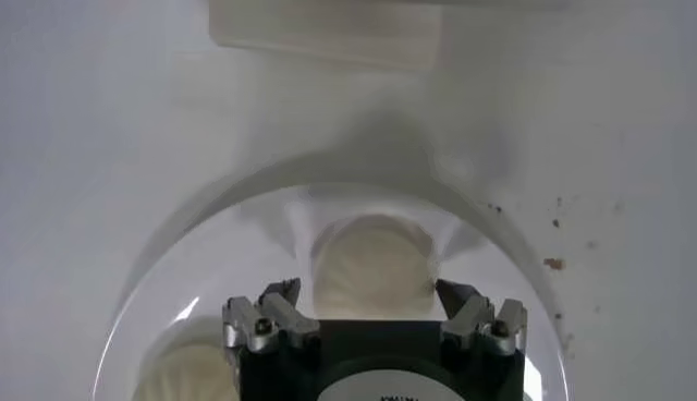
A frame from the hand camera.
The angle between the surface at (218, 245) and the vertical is 68°.
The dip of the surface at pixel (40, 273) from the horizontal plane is 0°.
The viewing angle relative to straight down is 1°.
